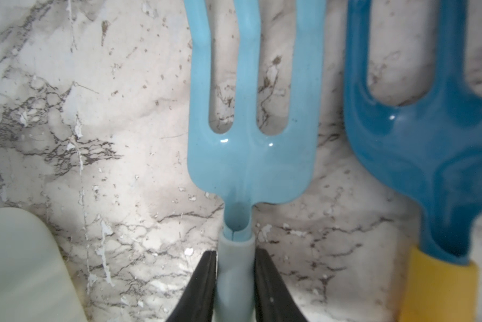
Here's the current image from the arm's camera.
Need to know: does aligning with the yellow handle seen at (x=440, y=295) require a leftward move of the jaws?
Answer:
no
